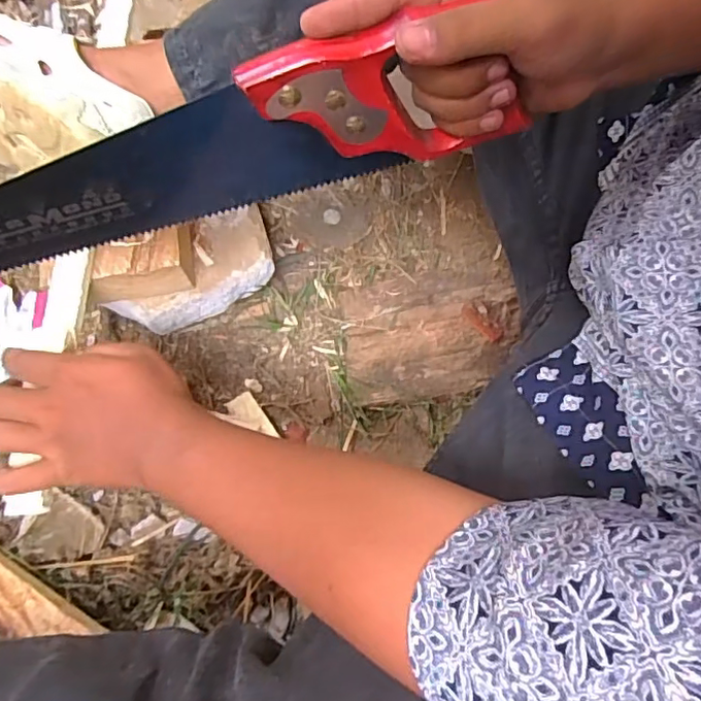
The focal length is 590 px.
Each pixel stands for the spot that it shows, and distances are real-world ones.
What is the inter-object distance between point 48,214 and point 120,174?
1.87 inches

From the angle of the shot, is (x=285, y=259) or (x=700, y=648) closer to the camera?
(x=700, y=648)

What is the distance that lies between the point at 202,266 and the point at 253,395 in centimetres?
14.7

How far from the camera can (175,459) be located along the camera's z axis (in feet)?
1.23

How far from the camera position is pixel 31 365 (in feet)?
1.43

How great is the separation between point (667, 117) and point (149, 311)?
18.25 inches

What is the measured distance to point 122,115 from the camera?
0.44 metres

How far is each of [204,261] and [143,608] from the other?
1.002 ft

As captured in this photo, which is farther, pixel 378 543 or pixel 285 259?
pixel 285 259

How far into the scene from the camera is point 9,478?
0.42 m

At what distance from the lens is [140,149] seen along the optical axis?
0.948 feet

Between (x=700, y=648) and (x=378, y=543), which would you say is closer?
(x=700, y=648)

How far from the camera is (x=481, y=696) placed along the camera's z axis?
23.6 cm

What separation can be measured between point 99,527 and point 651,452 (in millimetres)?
486

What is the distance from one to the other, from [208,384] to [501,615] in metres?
0.46

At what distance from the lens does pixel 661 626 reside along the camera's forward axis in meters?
0.19

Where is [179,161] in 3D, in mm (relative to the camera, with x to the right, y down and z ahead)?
(-90, -102, 300)

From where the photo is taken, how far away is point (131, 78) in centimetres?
47.4

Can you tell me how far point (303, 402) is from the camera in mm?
633

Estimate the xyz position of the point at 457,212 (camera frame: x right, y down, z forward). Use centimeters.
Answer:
(13.5, -17.9, 71.3)

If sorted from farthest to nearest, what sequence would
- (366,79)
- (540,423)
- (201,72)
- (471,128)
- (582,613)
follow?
(201,72)
(540,423)
(471,128)
(366,79)
(582,613)

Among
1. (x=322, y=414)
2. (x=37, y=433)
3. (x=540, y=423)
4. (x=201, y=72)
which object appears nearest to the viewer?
(x=540, y=423)

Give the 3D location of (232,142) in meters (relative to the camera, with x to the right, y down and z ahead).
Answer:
(-0.062, -0.112, 0.297)
